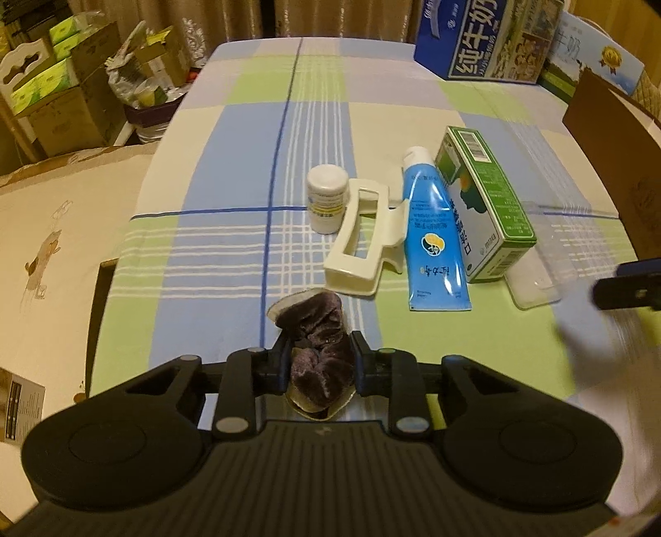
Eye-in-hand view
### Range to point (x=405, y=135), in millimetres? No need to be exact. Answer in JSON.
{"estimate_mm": 300}

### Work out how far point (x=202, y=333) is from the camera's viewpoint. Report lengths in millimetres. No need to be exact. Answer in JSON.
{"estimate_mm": 182}

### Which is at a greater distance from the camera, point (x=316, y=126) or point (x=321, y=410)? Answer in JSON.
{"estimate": "point (x=316, y=126)"}

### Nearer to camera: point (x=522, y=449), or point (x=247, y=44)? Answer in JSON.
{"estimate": "point (x=522, y=449)"}

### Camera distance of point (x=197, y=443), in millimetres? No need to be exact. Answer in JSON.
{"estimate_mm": 51}

